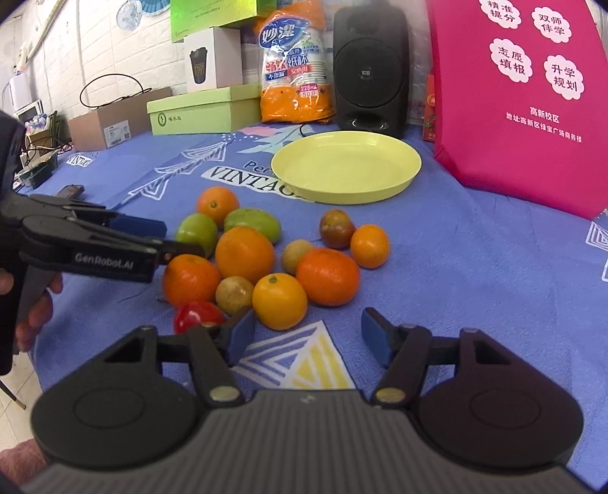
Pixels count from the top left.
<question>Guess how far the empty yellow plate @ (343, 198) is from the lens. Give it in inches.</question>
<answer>Around 11.6in.</answer>
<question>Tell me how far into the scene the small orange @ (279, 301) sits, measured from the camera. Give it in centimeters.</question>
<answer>I'd say 16.6cm.</answer>
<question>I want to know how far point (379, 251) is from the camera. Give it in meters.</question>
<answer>Around 0.216m.</answer>
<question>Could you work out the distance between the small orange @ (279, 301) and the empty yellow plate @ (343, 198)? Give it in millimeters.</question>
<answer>Best guess: 161mm.</answer>
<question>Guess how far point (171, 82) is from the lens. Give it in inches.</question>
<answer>Around 29.7in.</answer>
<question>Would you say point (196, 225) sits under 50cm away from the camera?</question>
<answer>yep</answer>
